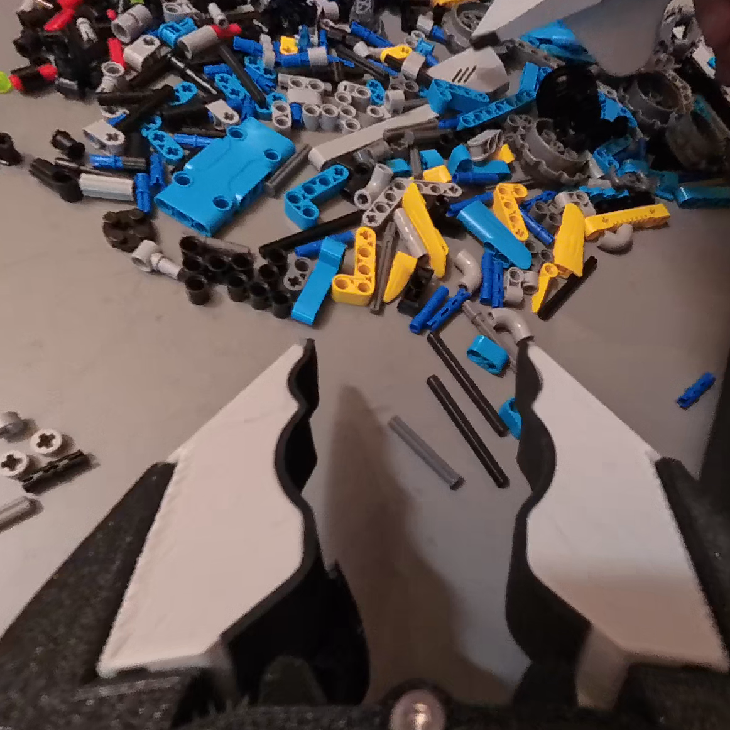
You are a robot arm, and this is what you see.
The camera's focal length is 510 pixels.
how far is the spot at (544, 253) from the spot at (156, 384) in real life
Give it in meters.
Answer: roughly 0.163 meters
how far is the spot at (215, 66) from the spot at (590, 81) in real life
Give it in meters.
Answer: roughly 0.171 meters
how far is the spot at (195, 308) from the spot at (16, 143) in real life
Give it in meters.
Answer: roughly 0.089 meters
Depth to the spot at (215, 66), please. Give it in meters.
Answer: About 0.232 meters.
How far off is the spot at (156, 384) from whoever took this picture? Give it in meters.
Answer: Somewhere near 0.171 meters.
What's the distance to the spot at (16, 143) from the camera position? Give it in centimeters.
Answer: Roughly 20.3 centimeters from the viewpoint.
